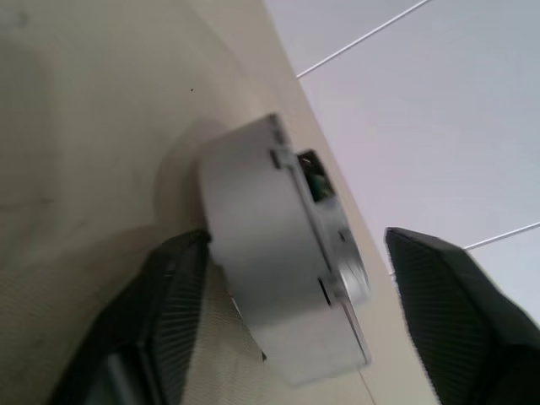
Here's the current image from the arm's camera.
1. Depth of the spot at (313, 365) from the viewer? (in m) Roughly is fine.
0.10
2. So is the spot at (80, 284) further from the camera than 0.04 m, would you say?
yes
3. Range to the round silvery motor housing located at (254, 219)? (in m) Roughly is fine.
0.09
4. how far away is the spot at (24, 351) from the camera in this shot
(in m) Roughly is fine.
0.06
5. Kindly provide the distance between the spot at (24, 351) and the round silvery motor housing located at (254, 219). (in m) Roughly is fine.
0.06
